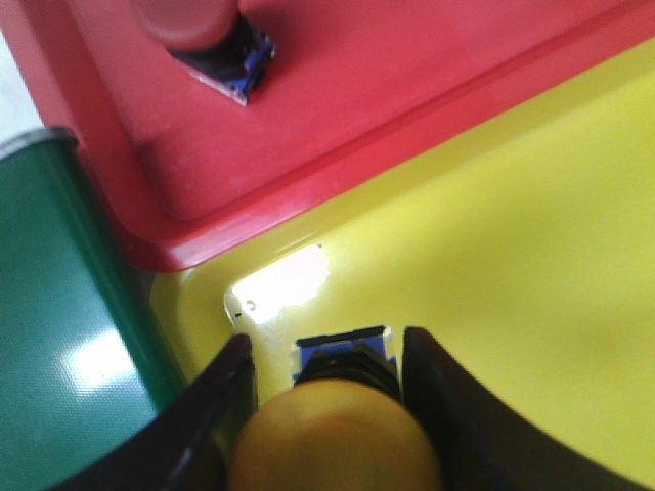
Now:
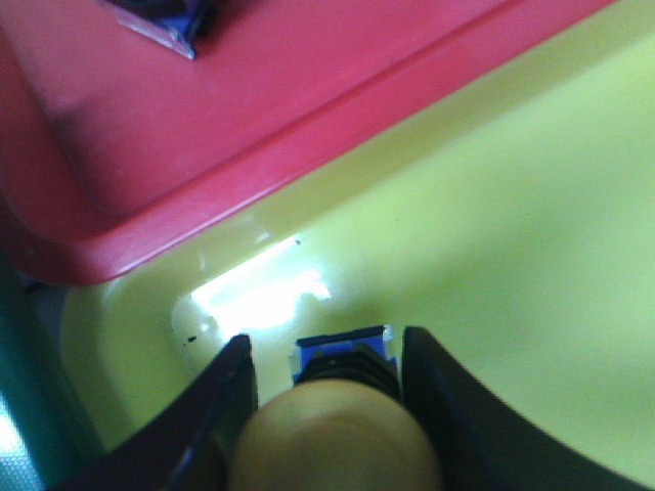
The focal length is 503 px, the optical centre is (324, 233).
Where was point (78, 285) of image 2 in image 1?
[162, 272]
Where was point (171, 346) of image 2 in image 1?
[223, 318]
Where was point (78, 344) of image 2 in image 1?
[165, 314]
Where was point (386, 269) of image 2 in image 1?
[386, 269]
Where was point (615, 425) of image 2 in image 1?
[553, 391]
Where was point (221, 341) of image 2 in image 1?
[260, 318]
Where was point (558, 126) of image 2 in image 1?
[520, 166]
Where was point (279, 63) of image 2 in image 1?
[311, 110]
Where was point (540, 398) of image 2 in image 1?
[498, 369]
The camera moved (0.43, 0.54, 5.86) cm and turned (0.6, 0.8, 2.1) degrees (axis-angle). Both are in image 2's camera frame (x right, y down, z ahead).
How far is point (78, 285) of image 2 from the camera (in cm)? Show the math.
Same point in image 1: (162, 272)
Lens distortion: small
Corrected for the turn = (162, 272) rotated by (-0.6, -0.8, -2.1) degrees = (156, 284)
Parallax in x = 156 − 78 = 78 px
Pixels from centre = 156 − 324 = -168 px
Depth = (focal length × move right − pixels from centre × move ahead) / parallax = (503 × 0.43 − (-168) × 5.86) / 78 = (216.29 − (-984.48)) / 78 = 1200.77 / 78 = 15.4 cm
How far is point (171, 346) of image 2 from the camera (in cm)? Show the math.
Same point in image 1: (223, 318)
Lens distortion: small
Corrected for the turn = (223, 318) rotated by (-0.6, -0.8, -2.1) degrees = (219, 327)
Parallax in x = 219 − 171 = 48 px
Pixels from centre = 219 − 324 = -105 px
Depth = (focal length × move right − pixels from centre × move ahead) / parallax = (503 × 0.43 − (-105) × 5.86) / 48 = (216.29 − (-615.3)) / 48 = 831.59 / 48 = 17.3 cm
